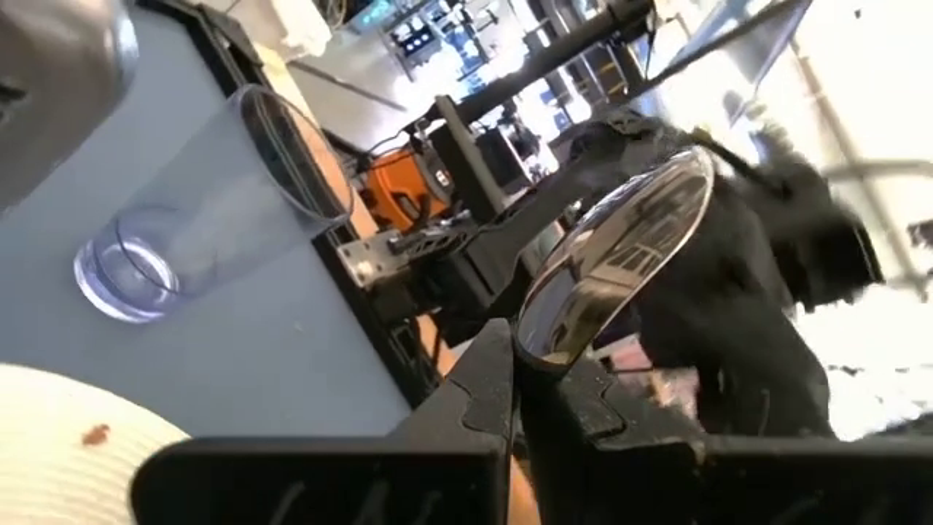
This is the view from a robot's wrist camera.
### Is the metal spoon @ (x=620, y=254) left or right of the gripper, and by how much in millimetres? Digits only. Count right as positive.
16

